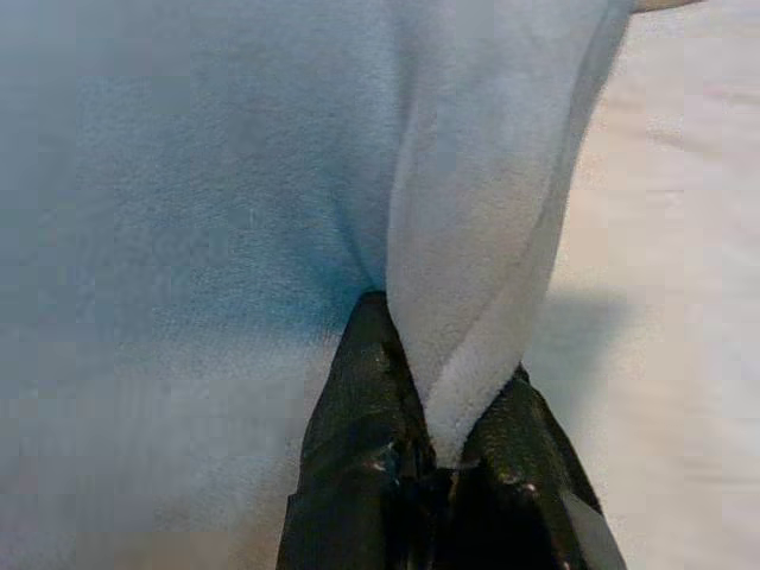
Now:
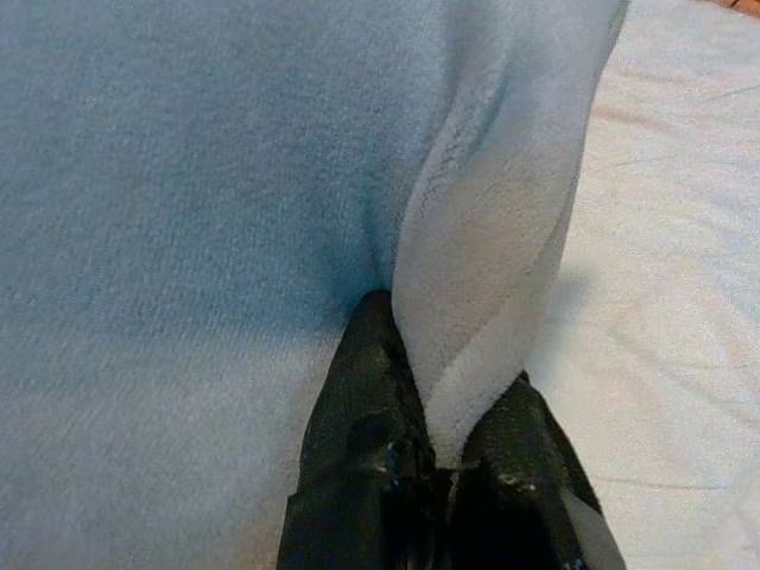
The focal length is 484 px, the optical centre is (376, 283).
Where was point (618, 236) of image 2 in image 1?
[628, 283]
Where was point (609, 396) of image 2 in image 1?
hidden
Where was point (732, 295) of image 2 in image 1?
[726, 360]
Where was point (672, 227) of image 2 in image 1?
[689, 280]
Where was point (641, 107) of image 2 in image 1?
[705, 146]
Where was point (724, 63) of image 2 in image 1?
out of view
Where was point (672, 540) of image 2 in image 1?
out of view
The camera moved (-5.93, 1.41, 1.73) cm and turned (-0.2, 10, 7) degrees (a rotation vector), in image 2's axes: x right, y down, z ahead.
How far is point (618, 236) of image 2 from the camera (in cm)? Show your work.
Match in image 1: (628, 283)
Lens distortion: small
Corrected for the turn = (628, 283) rotated by (0.2, -10, -7) degrees = (527, 258)
Parallax in x = 527 - 618 = -91 px
Pixels from centre = 527 - 376 = 151 px
Depth = (focal length * move right - pixels from centre * move ahead) / parallax = (484 * (-5.93) - 151 * 1.73) / (-91) = (-2870.12 - 261.23) / (-91) = -3131.35 / (-91) = 34.4 cm
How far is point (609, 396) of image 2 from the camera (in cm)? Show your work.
Match in image 1: hidden, so can't triangulate
Depth by eye: about 24.7 cm
